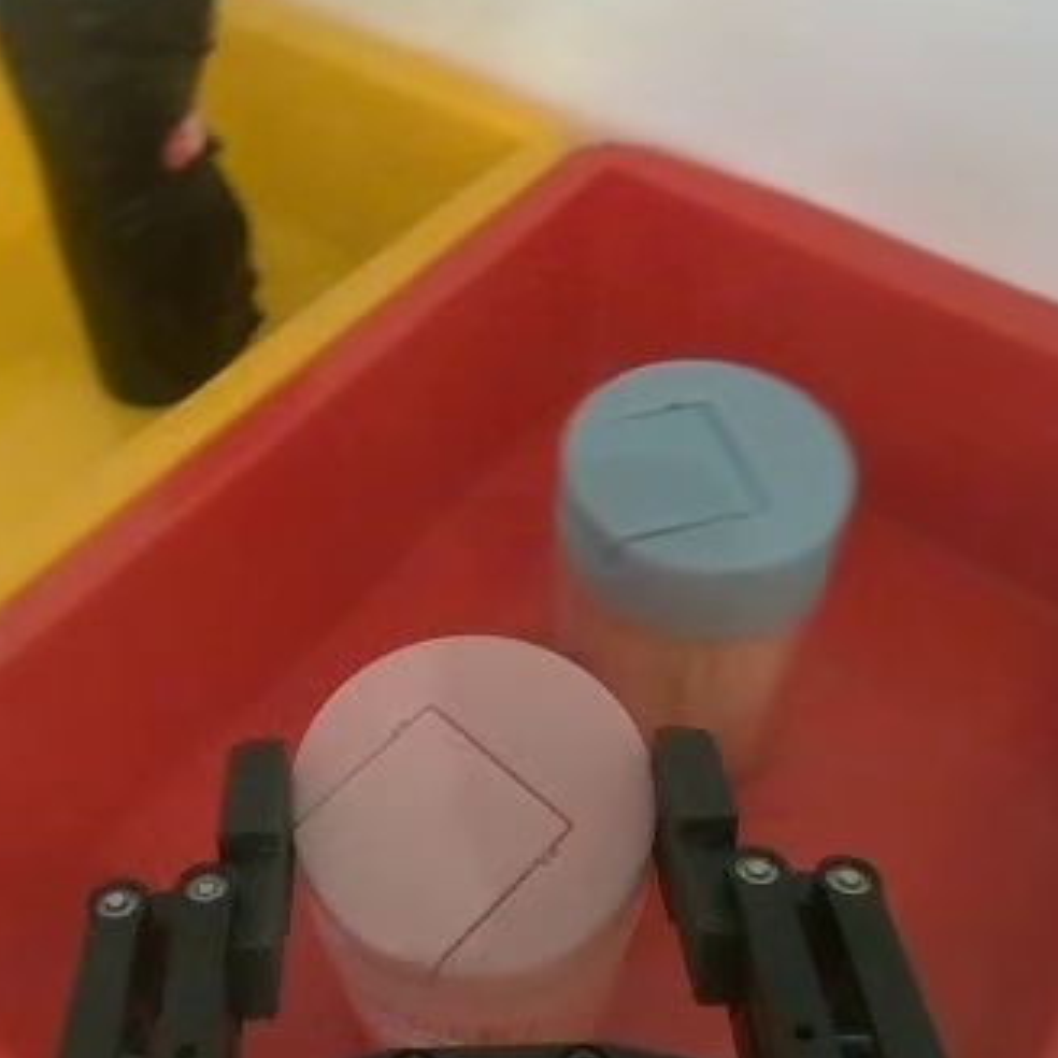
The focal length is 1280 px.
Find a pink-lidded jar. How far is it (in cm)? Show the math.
Position in the image: (469, 817)
Endpoints: (298, 840), (653, 840)
Size in pixels = 653 - 298 = 355 px
Real size ≈ 4.4 cm
Distance from the camera = focal length · real size / size in pixels = 1280 · 4.4 / 355 = 15.9 cm
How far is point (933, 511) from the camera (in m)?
0.32
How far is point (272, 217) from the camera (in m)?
0.43
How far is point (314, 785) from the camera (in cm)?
16.4
